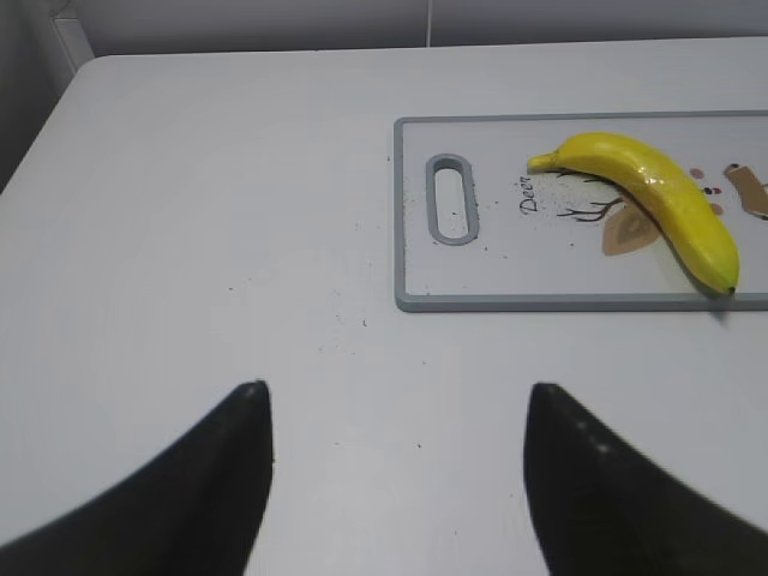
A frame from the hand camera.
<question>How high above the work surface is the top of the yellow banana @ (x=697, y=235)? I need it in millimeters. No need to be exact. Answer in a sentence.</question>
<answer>Measured up from the work surface, the highest point of the yellow banana @ (x=697, y=235) is at 38 millimetres.</answer>
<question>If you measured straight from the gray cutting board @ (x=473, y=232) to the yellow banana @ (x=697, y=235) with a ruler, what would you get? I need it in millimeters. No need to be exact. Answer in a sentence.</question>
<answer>The 3D distance between the gray cutting board @ (x=473, y=232) and the yellow banana @ (x=697, y=235) comes to 156 millimetres.</answer>
